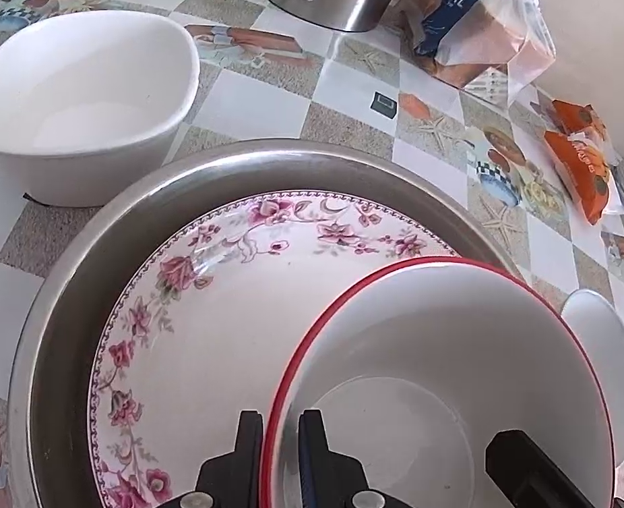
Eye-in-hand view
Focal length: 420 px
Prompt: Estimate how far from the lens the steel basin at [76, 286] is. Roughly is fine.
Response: 0.12 m

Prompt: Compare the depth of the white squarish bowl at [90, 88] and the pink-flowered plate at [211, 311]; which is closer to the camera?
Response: The pink-flowered plate

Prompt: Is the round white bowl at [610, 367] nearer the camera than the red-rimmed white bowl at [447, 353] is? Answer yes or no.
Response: No

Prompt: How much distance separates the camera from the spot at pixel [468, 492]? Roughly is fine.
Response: 0.13 m

